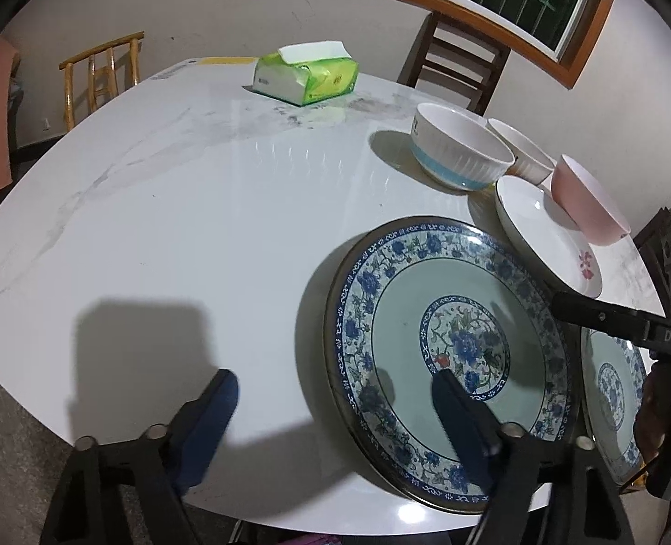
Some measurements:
Not the pixel distance, the real one: how far is the spot at (238, 313) from the tissue pack @ (307, 77)?
=> 31.0 centimetres
I'm trying to tell which is farther from the camera, the white marble-look table @ (176, 204) or the tissue pack @ (307, 77).
=> The tissue pack
How far is the spot at (415, 403) from me, looking through this camera?
=> 13.5 centimetres
Check whether the spot at (196, 207) lies at a greater depth than the spot at (238, 313).
=> Yep
The spot at (222, 400) — depth?
=> 8.8 centimetres
Report the depth difference of the spot at (198, 110) with respect to the spot at (495, 181).
=> 4.4 centimetres
the depth at the spot at (260, 484)?
=> 10.2 centimetres
